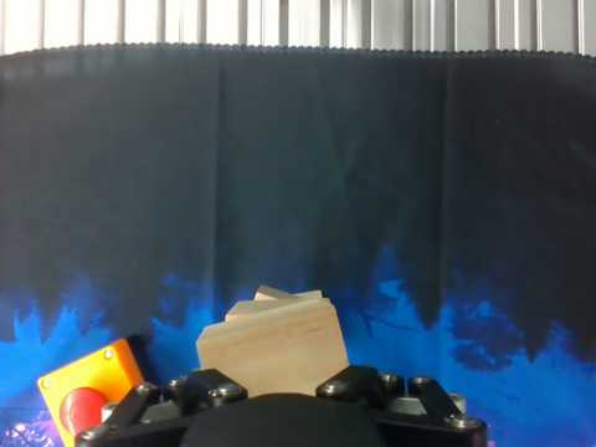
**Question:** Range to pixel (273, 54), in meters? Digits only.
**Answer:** 0.539

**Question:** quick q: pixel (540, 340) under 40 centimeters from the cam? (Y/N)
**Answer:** N

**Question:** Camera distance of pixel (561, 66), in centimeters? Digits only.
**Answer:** 53.3

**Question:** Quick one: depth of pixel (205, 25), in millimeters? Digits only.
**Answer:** 544

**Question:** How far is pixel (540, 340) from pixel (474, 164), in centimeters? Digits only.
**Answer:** 17.5

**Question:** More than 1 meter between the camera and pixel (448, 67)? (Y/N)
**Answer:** N

